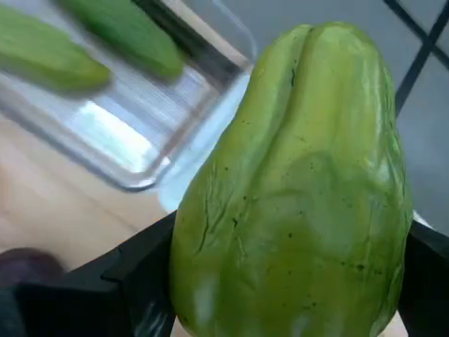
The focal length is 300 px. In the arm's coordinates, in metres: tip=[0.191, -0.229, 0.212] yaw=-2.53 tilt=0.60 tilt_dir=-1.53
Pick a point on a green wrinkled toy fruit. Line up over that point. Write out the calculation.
Green wrinkled toy fruit: pixel (292, 187)
Spot straight below the gripper: (282, 222)
Gap right in the image ~ -0.016 m (as if seen from straight overhead; perspective puts the point's pixel right of the landing spot)
Gap up in the image ~ 0.010 m
Image right, in the arm's axes = (cos(yaw), sin(yaw)) = (cos(-2.53), sin(-2.53)) = (-0.819, -0.574)
Image up, in the arm's axes = (-sin(yaw), cos(yaw)) = (0.574, -0.819)
Move = gap right * image right + gap up * image up = -0.016 * (-0.819, -0.574) + 0.010 * (0.574, -0.819) = (0.019, 0.001) m
Goal = tip + move = (0.191, -0.229) + (0.019, 0.001) = (0.210, -0.228) m
Length of the move = sqrt(0.019**2 + 0.001**2) = 0.019 m
Lined up to begin with (within 0.02 m)? 0.019 < 0.02, so yes
